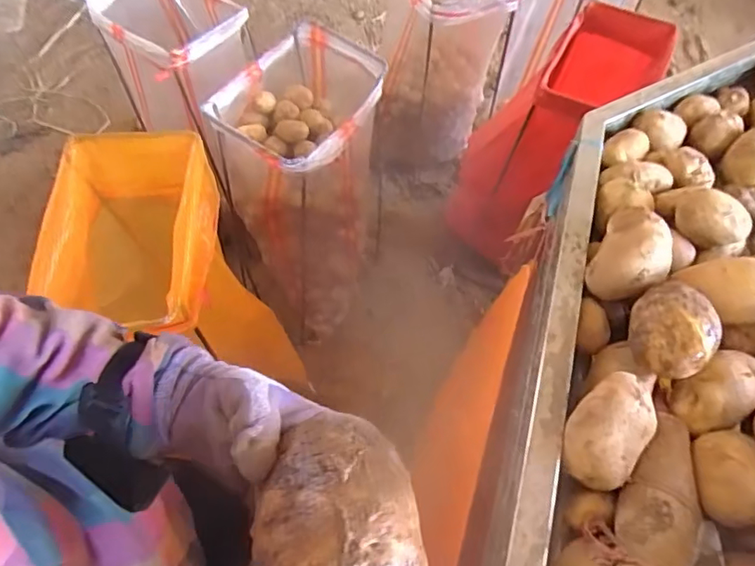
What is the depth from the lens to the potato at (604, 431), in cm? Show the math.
Edges: (651, 376), (587, 488)
Real size across the line of sight ≈ 10.0 cm
Size in the image = √((651 − 587)² + (488 − 376)²) = 129 px
Focal length ≈ 520 px
Depth = focal length × real size / size in the image = 520 × 10.0 / 129 = 40.3 cm
